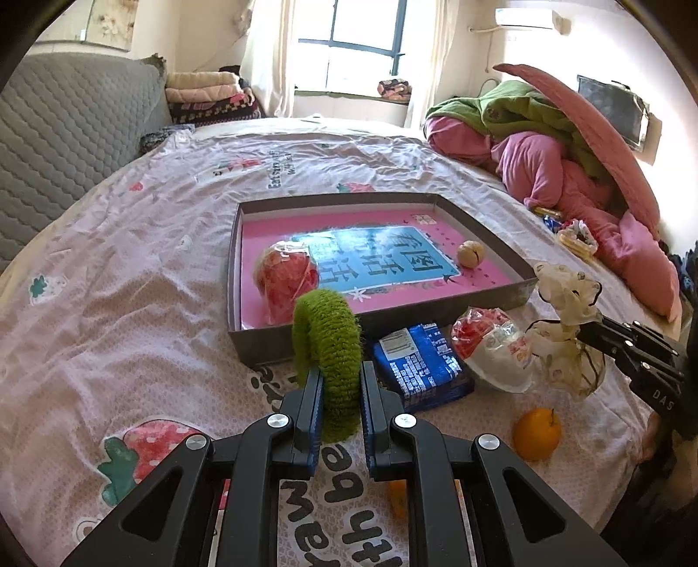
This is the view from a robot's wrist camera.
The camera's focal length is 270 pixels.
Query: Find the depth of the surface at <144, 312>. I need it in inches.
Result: 7.8 in, roughly.
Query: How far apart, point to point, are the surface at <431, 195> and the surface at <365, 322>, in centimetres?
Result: Estimated: 30.3 cm.
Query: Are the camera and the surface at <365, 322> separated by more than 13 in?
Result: No.
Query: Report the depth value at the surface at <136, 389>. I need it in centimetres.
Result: I'd estimate 14.0 cm.
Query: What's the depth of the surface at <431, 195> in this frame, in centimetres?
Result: The camera is 39.4 cm from the surface at <431, 195>.
